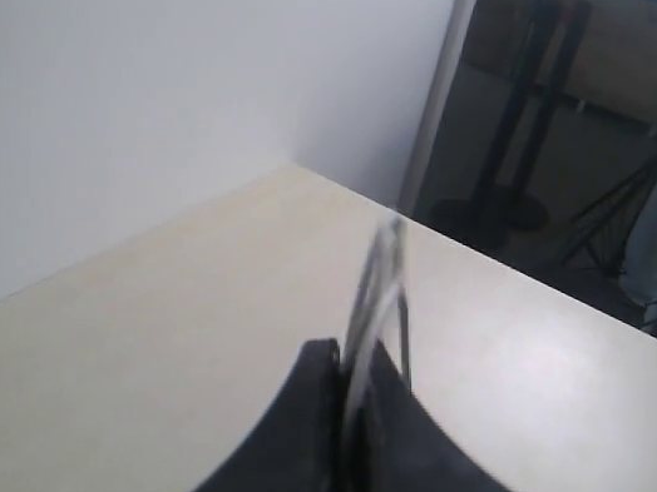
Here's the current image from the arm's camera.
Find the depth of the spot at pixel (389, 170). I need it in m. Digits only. 1.43
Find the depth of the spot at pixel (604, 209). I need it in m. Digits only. 2.46
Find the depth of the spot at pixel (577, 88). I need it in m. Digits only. 3.51
